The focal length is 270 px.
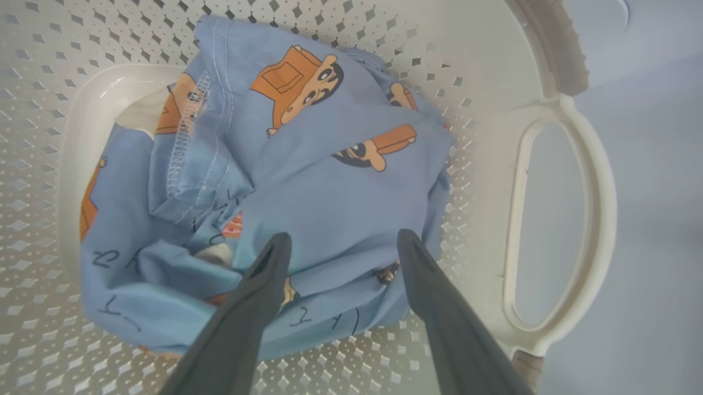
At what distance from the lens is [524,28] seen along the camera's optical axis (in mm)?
94

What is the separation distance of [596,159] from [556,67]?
34mm

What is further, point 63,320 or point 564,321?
point 63,320

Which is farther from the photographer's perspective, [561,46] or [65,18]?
[65,18]

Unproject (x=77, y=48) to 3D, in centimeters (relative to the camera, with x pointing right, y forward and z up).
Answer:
(-14.7, 13.9, 7.8)

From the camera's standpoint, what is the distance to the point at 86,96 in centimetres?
16.0

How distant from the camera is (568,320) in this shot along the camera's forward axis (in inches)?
3.40

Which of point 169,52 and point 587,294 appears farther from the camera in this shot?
point 169,52

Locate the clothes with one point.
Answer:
[335,175]

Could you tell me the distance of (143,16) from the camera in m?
0.132

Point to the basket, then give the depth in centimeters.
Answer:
(489,61), 10.8 centimeters

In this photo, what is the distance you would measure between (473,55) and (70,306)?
242 mm

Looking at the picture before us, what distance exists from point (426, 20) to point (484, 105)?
45 mm

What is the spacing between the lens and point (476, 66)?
0.371ft

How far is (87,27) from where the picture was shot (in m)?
0.132

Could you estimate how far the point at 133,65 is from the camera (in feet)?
0.520

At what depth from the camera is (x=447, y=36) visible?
11.7 cm

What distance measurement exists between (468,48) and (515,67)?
0.022 metres

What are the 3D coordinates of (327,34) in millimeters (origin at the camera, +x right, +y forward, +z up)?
(-12, 144, 83)
